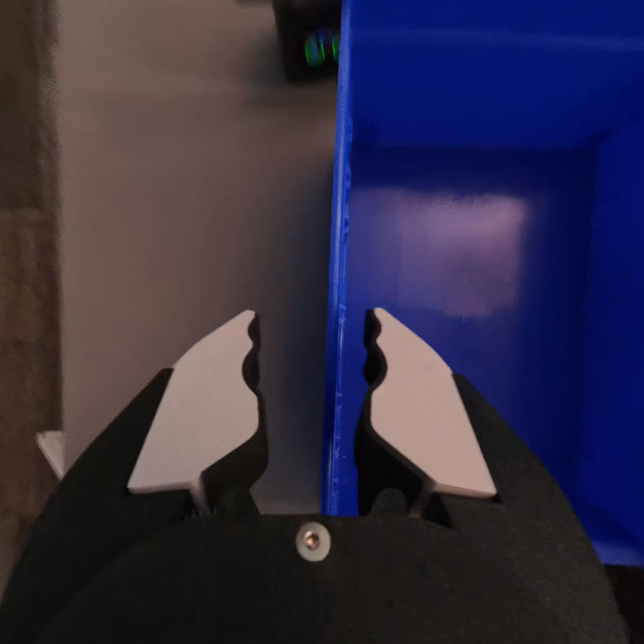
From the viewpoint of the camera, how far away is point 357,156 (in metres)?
0.23

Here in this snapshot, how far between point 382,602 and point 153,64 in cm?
32.7

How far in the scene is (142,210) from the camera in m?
0.23

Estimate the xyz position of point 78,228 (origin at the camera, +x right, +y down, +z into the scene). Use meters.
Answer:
(-0.188, -0.071, 0.229)

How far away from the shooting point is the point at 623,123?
0.20 m

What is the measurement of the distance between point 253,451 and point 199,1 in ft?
1.04

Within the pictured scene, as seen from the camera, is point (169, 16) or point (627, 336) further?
point (169, 16)

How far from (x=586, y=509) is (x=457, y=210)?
0.24m

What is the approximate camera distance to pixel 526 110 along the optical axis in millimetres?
195

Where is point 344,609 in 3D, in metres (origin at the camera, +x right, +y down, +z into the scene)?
(0.003, 0.041, 0.041)

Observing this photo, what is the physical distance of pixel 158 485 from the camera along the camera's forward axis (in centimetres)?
5.9

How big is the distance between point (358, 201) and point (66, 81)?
238mm

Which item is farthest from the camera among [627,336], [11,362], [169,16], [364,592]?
[11,362]

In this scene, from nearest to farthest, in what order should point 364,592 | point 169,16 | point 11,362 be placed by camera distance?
point 364,592, point 169,16, point 11,362

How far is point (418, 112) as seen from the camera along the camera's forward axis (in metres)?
0.20

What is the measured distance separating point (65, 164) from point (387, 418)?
29.9 cm

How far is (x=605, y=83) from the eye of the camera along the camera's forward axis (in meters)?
0.17

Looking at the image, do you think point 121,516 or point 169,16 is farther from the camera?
point 169,16

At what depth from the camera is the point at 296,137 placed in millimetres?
229

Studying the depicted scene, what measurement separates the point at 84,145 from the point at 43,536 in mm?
280

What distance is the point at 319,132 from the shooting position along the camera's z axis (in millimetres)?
229

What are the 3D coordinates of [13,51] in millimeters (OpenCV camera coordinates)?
(-983, -860, 963)

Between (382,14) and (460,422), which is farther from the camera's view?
(382,14)
